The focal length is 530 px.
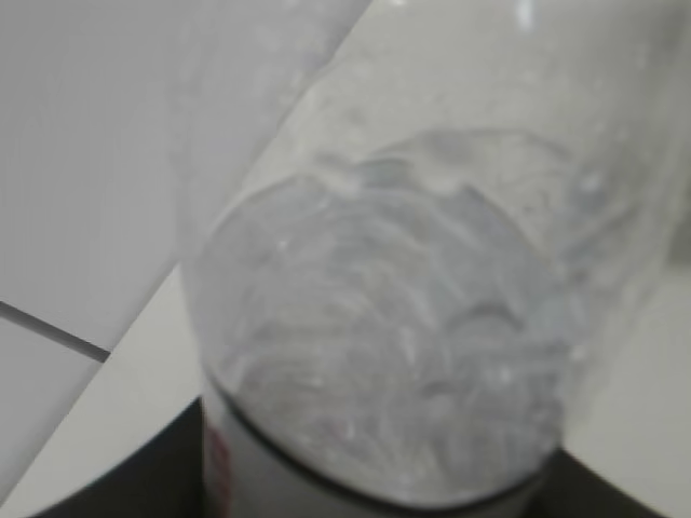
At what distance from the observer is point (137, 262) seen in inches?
13.88

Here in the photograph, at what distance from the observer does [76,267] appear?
1.069 feet

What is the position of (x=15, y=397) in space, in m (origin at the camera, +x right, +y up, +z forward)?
(-0.199, -0.094, 0.323)

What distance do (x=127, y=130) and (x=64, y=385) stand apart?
0.550 ft

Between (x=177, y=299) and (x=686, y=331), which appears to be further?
(x=177, y=299)

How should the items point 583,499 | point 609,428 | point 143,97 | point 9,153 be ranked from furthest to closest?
point 143,97
point 9,153
point 609,428
point 583,499

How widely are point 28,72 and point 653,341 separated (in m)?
0.316

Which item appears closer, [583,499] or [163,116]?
[583,499]

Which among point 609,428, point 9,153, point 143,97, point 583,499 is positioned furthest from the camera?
point 143,97

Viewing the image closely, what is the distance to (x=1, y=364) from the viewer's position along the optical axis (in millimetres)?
312

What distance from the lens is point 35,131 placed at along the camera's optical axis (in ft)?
0.959

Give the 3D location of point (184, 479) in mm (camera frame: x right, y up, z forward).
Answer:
(-25, -36, 82)

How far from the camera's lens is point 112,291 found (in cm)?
34.6

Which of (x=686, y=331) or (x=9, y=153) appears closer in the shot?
(x=686, y=331)

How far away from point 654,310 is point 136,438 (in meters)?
0.269

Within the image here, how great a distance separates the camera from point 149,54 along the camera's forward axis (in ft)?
1.065

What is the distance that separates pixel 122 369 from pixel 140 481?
0.989ft

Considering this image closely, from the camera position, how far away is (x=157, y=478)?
74 mm

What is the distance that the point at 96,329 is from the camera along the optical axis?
13.58 inches

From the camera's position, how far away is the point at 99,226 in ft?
1.081

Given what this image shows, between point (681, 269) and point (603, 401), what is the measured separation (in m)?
0.057

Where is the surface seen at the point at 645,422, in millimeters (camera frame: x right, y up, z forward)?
(98, -59, 175)
